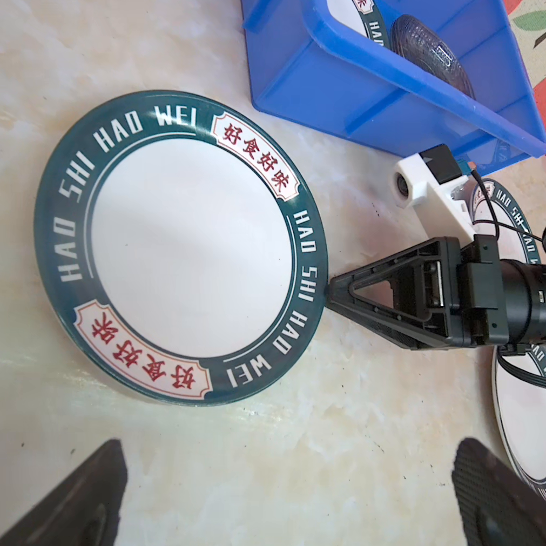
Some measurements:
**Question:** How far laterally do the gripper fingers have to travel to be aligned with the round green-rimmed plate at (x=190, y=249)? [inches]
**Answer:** Left 2.4 inches.

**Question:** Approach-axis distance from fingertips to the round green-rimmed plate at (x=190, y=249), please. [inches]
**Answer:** 5.4 inches.

